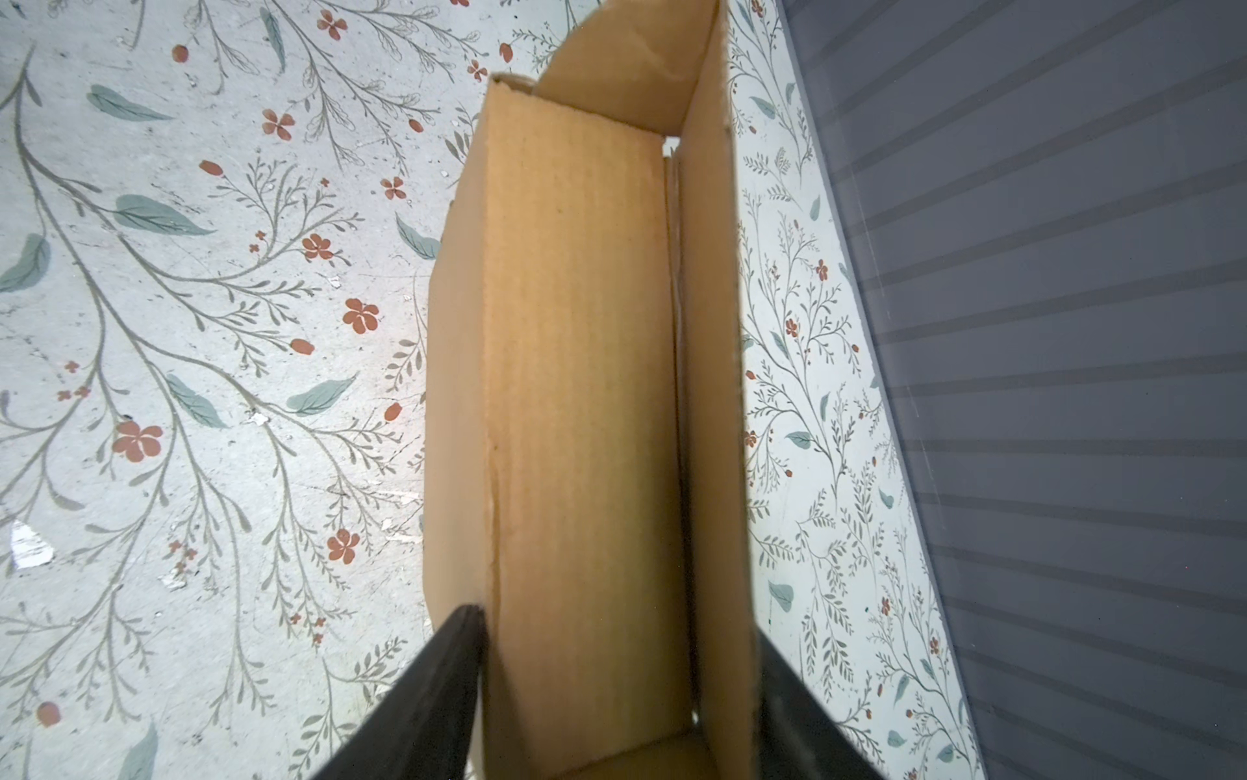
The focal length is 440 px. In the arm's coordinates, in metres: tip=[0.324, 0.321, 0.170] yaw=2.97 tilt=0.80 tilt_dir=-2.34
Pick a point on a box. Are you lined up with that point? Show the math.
Box: pixel (586, 529)
Spot straight below the gripper: (594, 629)
Gap right in the picture ≈ -0.001 m
Gap up in the picture ≈ 0.020 m
Picture right, in the arm's axes = (cos(yaw), sin(yaw)) = (cos(2.97), sin(2.97)) = (-0.985, 0.171)
Picture up, in the arm's axes = (-sin(yaw), cos(yaw)) = (-0.171, -0.985)
Move = gap right × picture right + gap up × picture up = -0.001 × (-0.985, 0.171) + 0.020 × (-0.171, -0.985) = (-0.002, -0.020) m
New position = tip + move = (0.324, 0.321) + (-0.002, -0.020) = (0.322, 0.301) m
Length of the move = √((-0.002)² + (-0.020)²) = 0.02010 m
Lined up (within 0.02 m)? 0.02010 ≥ 0.02, so no
